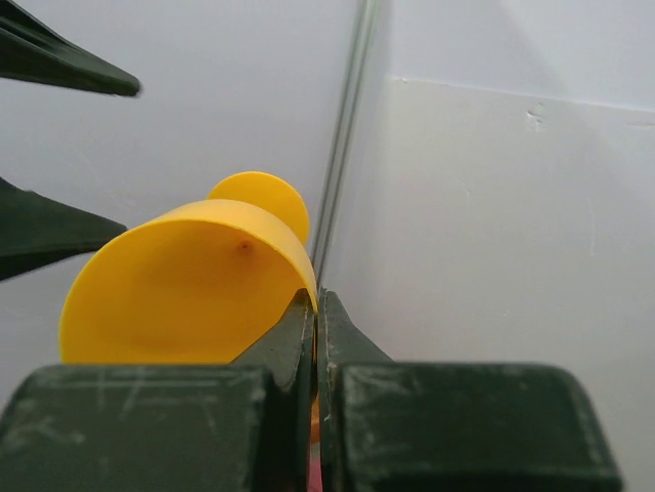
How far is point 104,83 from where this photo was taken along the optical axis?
173mm

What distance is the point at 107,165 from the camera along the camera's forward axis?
0.603 meters

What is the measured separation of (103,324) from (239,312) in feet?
0.202

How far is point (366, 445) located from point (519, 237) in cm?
59.0

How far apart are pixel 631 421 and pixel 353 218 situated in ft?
1.753

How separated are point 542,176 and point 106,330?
0.548m

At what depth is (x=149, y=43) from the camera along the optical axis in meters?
0.574

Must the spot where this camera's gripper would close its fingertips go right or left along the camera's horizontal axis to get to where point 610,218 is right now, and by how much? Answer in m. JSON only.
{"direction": "right", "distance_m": 0.341}

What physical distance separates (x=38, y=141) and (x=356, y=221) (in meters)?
0.540

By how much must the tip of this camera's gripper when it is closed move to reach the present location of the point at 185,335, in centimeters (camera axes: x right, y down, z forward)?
(-5.4, 1.7, 1.7)

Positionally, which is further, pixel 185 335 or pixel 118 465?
pixel 185 335

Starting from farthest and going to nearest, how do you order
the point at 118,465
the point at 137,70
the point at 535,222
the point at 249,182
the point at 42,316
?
the point at 42,316 → the point at 137,70 → the point at 535,222 → the point at 249,182 → the point at 118,465

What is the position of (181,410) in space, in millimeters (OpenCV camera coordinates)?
(-11, 13, 32)

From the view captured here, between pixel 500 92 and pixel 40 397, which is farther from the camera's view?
pixel 500 92

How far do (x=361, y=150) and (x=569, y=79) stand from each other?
375mm

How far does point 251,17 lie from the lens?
638mm

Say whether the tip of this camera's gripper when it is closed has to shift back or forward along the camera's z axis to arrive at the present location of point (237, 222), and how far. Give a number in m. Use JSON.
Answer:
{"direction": "back", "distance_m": 0.030}

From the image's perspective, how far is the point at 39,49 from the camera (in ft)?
0.520

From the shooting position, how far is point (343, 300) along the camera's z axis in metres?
0.862

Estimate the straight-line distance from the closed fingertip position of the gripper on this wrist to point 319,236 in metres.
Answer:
0.728

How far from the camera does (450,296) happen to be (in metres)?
0.648

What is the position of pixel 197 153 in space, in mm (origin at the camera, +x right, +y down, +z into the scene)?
(-209, -163, 670)

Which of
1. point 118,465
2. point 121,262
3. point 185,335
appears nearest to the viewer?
point 118,465

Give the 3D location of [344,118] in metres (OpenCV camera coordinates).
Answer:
(0.044, -0.261, 0.793)

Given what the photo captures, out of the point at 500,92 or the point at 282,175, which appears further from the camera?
the point at 282,175

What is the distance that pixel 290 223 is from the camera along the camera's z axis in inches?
10.63

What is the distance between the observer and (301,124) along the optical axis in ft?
2.498
